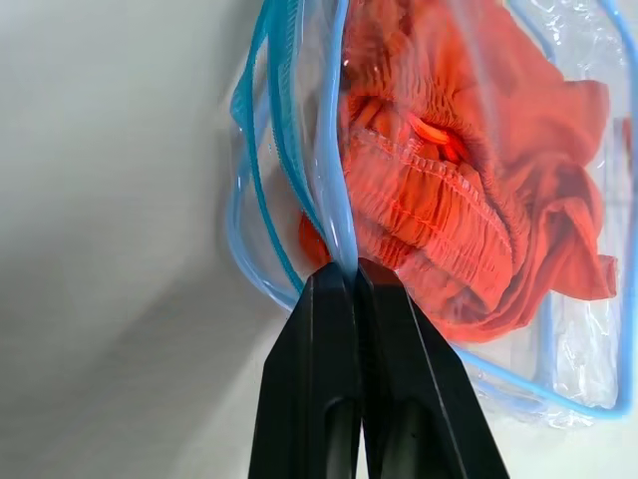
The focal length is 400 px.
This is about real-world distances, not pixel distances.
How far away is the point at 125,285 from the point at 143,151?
1.58 inches

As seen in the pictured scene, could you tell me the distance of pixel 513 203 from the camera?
146 millimetres

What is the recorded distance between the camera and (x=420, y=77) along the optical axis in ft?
0.414

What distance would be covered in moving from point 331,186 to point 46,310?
75 mm

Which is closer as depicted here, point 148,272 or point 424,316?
point 424,316

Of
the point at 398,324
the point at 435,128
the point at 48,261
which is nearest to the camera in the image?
the point at 398,324

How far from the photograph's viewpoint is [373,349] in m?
0.068

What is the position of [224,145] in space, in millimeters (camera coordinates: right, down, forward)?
(-29, -30, 129)

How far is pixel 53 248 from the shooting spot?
0.323 feet

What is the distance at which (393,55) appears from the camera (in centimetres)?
12.2

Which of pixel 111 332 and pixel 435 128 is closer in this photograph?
pixel 111 332

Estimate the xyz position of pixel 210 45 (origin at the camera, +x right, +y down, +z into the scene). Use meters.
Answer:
(-0.036, -0.067, 0.137)

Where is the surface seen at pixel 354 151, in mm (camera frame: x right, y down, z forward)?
(12, -26, 116)

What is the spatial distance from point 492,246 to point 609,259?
0.073 meters

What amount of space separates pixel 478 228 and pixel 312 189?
0.217ft

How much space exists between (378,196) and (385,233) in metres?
0.011

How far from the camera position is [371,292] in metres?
0.074

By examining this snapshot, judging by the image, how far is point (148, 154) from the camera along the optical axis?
4.60 inches

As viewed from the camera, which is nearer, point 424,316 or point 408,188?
point 424,316

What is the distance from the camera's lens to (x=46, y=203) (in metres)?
0.100

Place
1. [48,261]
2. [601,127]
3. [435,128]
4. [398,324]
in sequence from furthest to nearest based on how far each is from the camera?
[601,127]
[435,128]
[48,261]
[398,324]

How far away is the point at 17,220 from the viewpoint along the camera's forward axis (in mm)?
96

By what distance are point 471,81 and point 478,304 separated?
7.8cm
